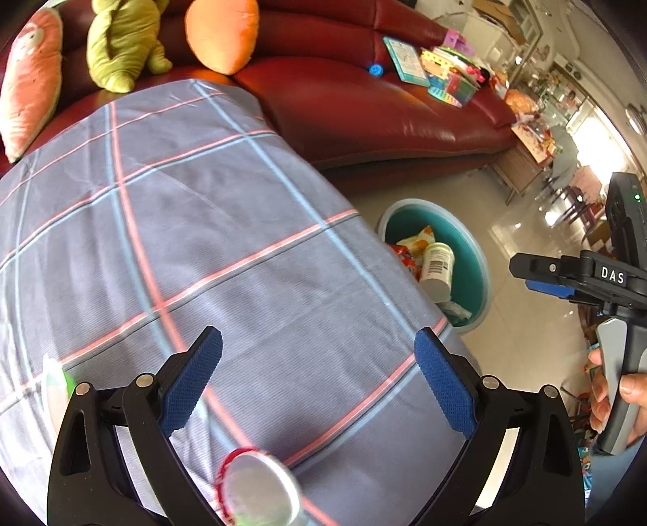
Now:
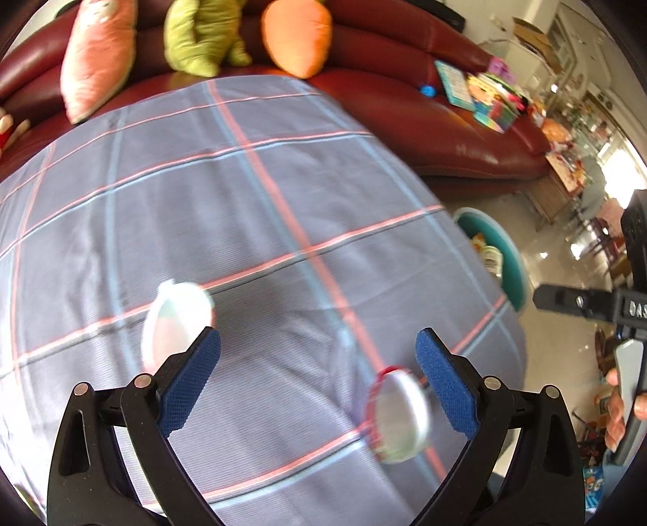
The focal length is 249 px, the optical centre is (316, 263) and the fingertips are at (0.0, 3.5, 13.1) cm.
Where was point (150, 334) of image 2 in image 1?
[45, 401]
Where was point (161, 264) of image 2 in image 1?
[49, 332]
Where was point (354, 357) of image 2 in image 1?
[209, 430]
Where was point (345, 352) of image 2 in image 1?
[200, 423]
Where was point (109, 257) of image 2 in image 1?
[18, 325]
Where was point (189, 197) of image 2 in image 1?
[67, 255]
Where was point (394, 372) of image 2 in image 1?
[245, 456]
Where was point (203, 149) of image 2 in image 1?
[84, 194]
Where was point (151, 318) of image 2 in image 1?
[43, 388]
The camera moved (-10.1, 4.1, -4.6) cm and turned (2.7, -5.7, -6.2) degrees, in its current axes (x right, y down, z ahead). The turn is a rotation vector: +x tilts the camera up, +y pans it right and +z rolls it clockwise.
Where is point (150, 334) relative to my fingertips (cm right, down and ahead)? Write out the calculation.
Same point in image 1: (45, 401)
Lens distortion: too large to triangulate
Estimated depth ≈ 14.1 cm
Right of the camera ≈ -11.6 cm
Down from the camera ≈ 5.0 cm
From the fingertips = (right, down, depth) - fingertips = (-11.6, 5.0, 14.1) - (0.0, 3.5, 13.1) = (-11.6, 1.5, 1.0) cm
Is that point where the fingertips would close? no
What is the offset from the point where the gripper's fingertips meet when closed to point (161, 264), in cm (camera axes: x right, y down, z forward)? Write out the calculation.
Same point in image 1: (49, 332)
Lens distortion: too large to triangulate
Estimated depth ≈ 18.1 cm
Right of the camera ≈ -13.0 cm
Down from the camera ≈ 0.1 cm
From the fingertips = (right, down, depth) - fingertips = (-13.0, 0.1, 18.1) - (0.0, 3.5, 13.1) = (-13.0, -3.4, 5.0) cm
Is that point where the fingertips would close? no
